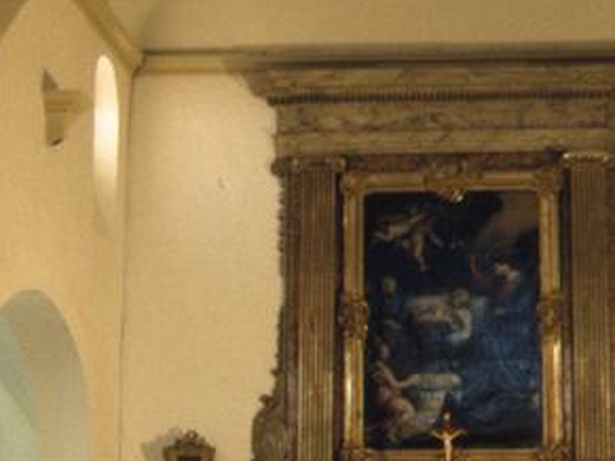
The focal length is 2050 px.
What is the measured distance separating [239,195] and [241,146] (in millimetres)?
478

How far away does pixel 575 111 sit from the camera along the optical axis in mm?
19517

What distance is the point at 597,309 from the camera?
19.2 m

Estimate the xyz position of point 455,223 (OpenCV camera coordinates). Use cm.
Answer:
(141, -7, 1951)

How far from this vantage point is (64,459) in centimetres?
1835

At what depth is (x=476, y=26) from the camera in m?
19.7

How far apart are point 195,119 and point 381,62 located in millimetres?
1894

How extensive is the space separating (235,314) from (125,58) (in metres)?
2.64

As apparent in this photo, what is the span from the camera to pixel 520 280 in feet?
63.7

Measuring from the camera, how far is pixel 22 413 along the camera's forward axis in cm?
2009

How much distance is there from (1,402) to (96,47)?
3.79 metres

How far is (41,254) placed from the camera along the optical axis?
16506 millimetres

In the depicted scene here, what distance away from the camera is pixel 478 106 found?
1958 centimetres

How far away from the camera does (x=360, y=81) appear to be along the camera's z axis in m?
19.6

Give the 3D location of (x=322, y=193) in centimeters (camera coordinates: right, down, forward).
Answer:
(14, -35, 1958)

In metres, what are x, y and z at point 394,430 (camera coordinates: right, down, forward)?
(0.81, 1.87, 19.14)

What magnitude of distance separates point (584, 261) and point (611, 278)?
0.31m

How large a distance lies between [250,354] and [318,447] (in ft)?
3.80
